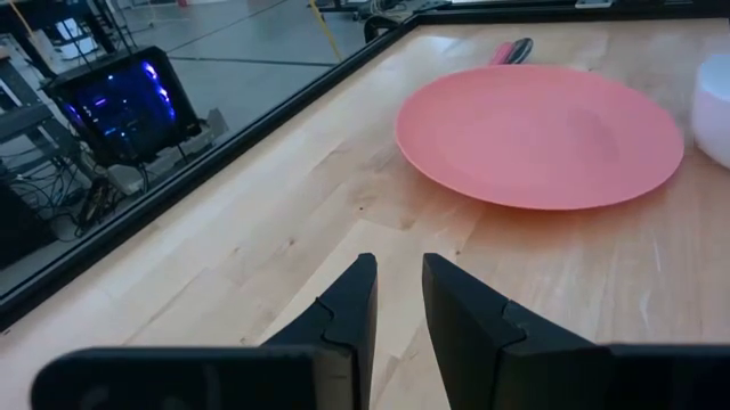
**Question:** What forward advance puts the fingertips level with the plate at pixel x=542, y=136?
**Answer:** 0.282 meters along the approach axis.

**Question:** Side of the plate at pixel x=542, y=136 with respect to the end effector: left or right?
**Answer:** Right, that's it.

